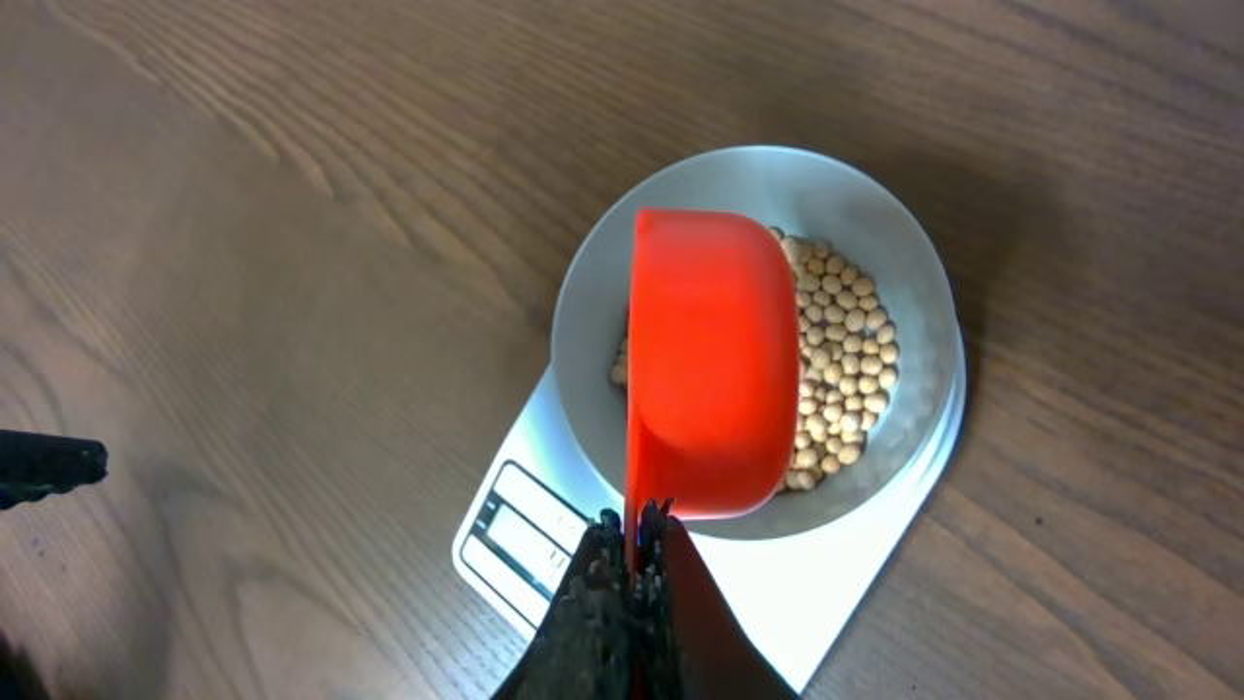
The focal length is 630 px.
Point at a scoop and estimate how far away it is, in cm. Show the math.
Location: (714, 331)
Edges: (629, 383), (796, 386)
Apparent span = sqrt((796 - 629)**2 + (386 - 383)**2) = 167 px
True span ~ 2.8 cm
Distance from the camera = focal length * true span / apparent span = 630 * 2.8 / 167 = 10.6 cm
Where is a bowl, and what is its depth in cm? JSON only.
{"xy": [784, 185], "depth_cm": 20.2}
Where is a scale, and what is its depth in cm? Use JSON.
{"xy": [547, 492], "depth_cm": 27.0}
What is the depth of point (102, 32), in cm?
51.0
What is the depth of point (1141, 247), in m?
0.223
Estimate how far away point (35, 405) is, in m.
0.461
